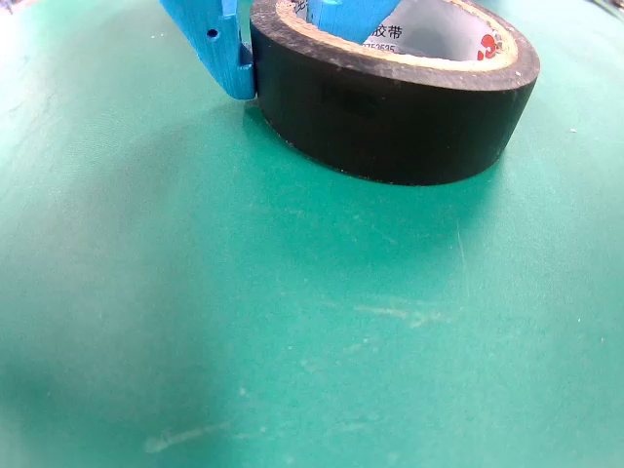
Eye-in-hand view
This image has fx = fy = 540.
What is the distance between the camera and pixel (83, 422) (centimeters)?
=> about 8.1 cm
